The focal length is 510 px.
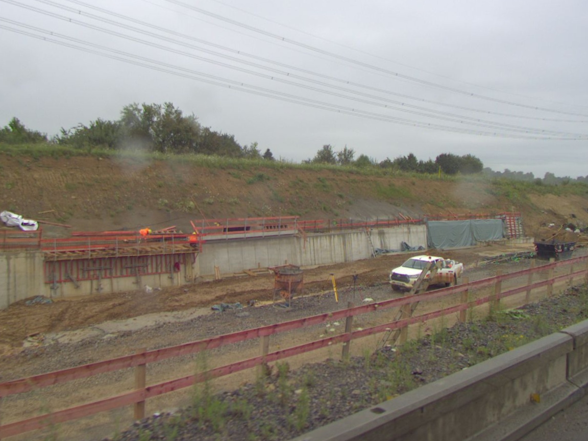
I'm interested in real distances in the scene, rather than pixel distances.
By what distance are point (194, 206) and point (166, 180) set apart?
3.78 m

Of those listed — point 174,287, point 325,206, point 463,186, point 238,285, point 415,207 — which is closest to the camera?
point 238,285

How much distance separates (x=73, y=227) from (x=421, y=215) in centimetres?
3939

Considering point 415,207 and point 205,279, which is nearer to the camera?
point 205,279

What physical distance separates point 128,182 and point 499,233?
161ft

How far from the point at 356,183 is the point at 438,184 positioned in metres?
18.9

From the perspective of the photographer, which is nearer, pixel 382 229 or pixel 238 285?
pixel 238 285

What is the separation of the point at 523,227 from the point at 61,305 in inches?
2596

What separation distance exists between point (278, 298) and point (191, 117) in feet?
132

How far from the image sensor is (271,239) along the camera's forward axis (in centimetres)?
4013

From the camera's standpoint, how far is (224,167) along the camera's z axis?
47.7 metres

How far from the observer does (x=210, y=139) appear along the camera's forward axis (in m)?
59.4

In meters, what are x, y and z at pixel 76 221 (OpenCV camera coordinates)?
(-14.30, 0.06, 32.26)

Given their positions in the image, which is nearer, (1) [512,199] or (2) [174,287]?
(2) [174,287]

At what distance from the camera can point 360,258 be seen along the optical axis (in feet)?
156

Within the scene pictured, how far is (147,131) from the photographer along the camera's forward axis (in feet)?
192

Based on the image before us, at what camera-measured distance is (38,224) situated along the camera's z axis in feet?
99.9

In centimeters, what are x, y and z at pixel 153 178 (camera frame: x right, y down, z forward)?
(-1157, -333, 4077)

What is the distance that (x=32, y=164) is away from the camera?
35467 mm

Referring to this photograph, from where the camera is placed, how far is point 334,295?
1068 inches

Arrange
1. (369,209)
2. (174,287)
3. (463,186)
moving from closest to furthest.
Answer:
(174,287) < (369,209) < (463,186)

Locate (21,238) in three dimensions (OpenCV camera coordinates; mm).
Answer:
(-15638, 1011, 27843)

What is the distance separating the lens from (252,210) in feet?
143
